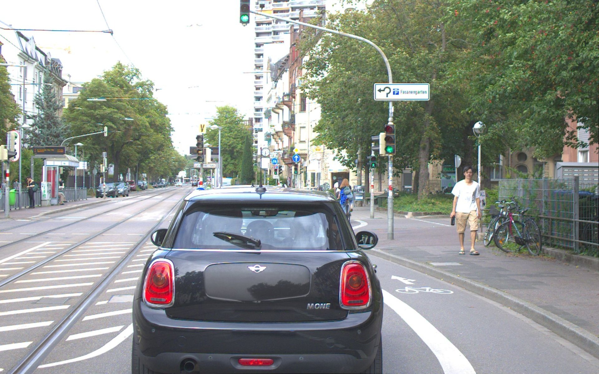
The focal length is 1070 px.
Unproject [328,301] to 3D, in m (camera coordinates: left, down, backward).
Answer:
(-0.20, 0.74, -6.72)

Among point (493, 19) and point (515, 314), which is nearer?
point (515, 314)

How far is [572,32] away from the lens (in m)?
14.4

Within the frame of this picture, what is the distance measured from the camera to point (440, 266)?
1867 centimetres

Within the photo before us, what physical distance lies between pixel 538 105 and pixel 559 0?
64.5 inches

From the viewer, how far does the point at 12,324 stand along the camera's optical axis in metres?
11.6

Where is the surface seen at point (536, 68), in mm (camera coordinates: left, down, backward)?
(-3473, -1664, -15534)

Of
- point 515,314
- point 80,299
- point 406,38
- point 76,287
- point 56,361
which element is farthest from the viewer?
point 406,38

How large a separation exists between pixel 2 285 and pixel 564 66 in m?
8.60

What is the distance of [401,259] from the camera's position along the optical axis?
21282 millimetres

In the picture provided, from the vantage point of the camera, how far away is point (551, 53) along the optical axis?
15.5 metres

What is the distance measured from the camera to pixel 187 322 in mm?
6715

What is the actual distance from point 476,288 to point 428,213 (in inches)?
1259

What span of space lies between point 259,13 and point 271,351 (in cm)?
2286

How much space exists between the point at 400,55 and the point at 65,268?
101 ft

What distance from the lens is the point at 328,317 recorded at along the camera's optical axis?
6.72 meters

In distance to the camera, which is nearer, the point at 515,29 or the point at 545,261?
the point at 515,29

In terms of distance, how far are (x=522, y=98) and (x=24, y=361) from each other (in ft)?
31.7

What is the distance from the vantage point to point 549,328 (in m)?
11.6

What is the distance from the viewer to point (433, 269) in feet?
60.0

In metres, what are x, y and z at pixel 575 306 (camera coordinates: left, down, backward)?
(-3.28, 1.45, -12.60)

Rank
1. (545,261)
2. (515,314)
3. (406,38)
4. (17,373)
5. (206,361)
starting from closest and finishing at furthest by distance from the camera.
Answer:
(206,361), (17,373), (515,314), (545,261), (406,38)

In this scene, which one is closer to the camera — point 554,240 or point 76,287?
point 76,287
